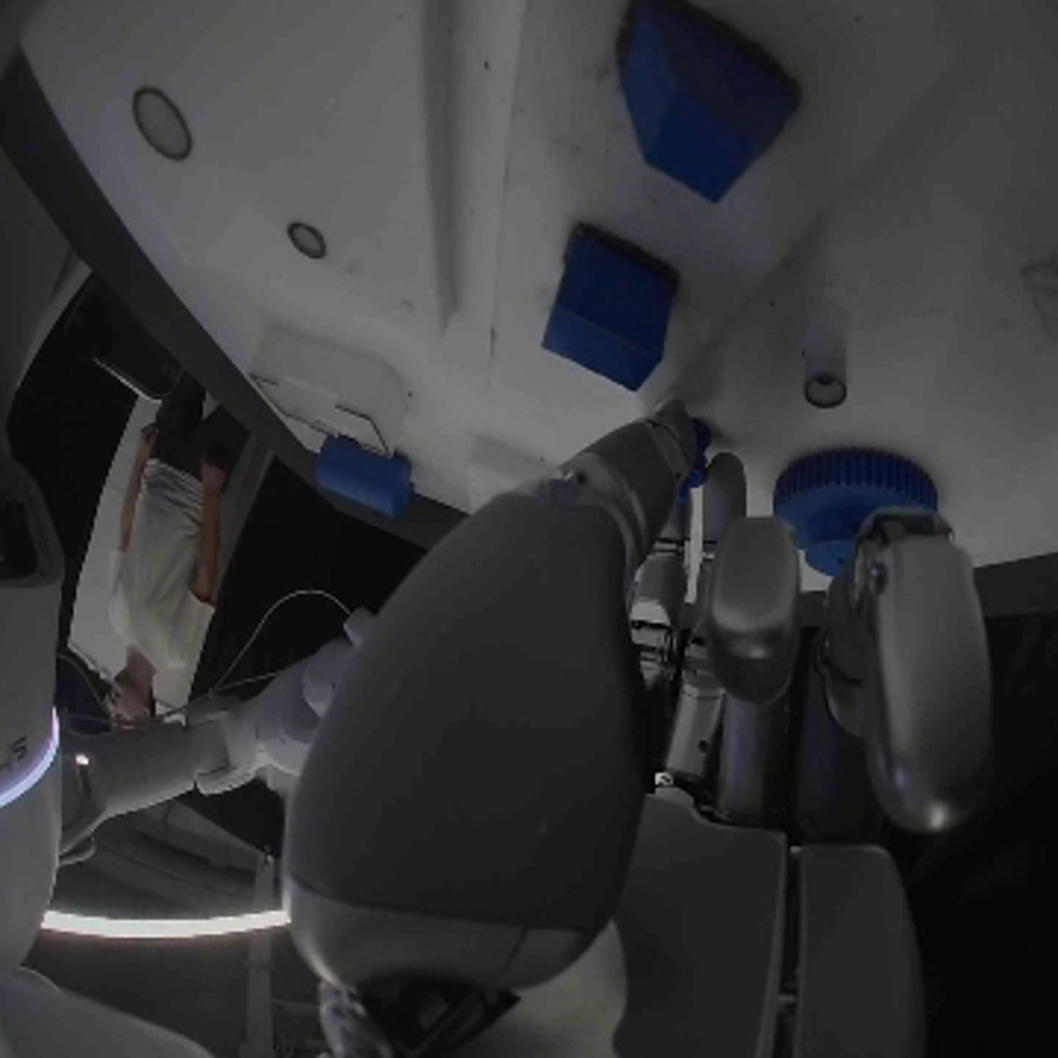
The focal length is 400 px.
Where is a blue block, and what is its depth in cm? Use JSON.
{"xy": [612, 304], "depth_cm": 6.8}
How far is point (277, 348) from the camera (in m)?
0.14
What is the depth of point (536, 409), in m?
0.15
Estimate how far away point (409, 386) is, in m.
0.17
